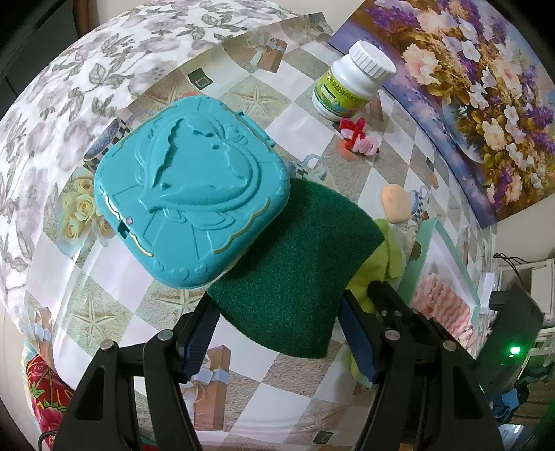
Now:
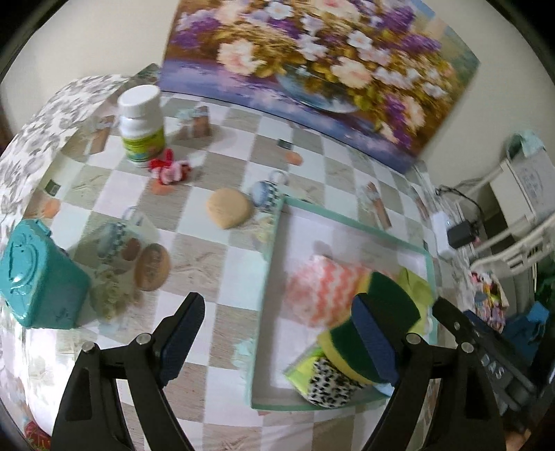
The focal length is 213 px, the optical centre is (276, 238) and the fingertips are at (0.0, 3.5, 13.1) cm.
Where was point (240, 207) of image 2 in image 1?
[407, 209]
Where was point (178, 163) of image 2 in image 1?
[371, 138]
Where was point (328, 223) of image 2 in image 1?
[443, 251]
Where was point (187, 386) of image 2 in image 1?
[319, 362]
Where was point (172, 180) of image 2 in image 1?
[363, 152]
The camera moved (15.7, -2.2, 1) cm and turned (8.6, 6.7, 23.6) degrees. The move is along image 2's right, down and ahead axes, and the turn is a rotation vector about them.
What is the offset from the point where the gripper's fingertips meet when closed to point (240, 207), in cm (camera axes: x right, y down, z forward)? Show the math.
In image 1: (407, 209)
Lens distortion: too large to triangulate
Estimated depth: about 24.0 cm
Right of the camera = (x - centre x) * depth / focal length = (240 - 276) * 24.0 / 213 = -4.1 cm
Down from the camera = (y - centre y) * depth / focal length = (207 - 238) * 24.0 / 213 = -3.5 cm
From the fingertips = (right, down, depth) - fingertips = (-4.1, -3.5, 24.0) - (0.0, 3.5, 13.1) = (-4.1, -7.0, 10.9) cm
Between the fingers? no
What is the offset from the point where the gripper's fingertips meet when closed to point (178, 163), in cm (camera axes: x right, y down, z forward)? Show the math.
In image 1: (371, 138)
Lens distortion: too large to triangulate
Estimated depth: about 22.2 cm
Right of the camera: about -11.7 cm
Down from the camera: about -8.9 cm
From the fingertips = (right, down, depth) - fingertips = (-11.7, -8.9, 22.2) - (0.0, 3.5, 13.1) = (-11.7, -12.4, 9.1) cm
Between the fingers? no
